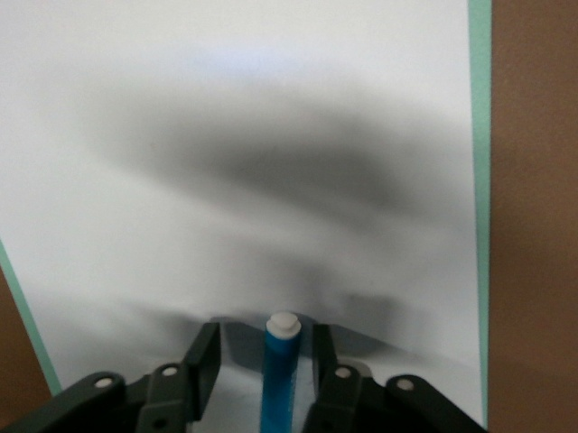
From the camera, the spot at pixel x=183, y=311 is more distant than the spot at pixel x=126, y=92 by 2.5 centimetres.
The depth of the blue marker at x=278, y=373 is 15.4 centimetres.
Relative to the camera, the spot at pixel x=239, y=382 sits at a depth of 17.1 centimetres.
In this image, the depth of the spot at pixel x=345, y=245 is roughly 14.7 centimetres.
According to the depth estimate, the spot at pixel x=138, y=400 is 10.8 centimetres from the camera.
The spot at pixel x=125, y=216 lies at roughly 15.3 centimetres from the camera.
